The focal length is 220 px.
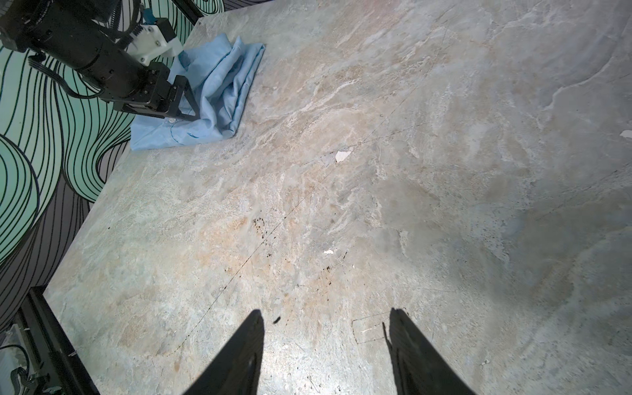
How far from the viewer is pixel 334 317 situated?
0.22 meters

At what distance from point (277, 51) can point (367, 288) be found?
1.337ft

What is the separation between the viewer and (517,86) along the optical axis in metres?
0.23

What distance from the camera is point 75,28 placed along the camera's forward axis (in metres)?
0.25

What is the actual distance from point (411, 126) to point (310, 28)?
277 millimetres

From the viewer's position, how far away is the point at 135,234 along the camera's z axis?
1.320ft

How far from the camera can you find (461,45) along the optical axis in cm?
26.6

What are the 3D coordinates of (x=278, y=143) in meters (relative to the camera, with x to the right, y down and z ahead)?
(-0.068, -0.072, 0.333)

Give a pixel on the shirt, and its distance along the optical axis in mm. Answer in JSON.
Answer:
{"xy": [222, 78], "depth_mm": 386}

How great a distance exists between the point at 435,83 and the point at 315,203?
0.644 ft

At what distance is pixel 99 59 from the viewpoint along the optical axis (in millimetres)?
276

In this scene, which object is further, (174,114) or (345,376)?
(174,114)

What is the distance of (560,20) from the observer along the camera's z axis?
23.0 cm

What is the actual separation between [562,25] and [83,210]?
901mm

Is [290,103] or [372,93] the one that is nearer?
[372,93]

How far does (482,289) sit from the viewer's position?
0.606ft

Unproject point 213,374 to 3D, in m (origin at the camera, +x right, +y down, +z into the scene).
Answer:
(-0.032, 0.049, 0.065)

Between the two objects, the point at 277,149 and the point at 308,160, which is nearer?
the point at 308,160
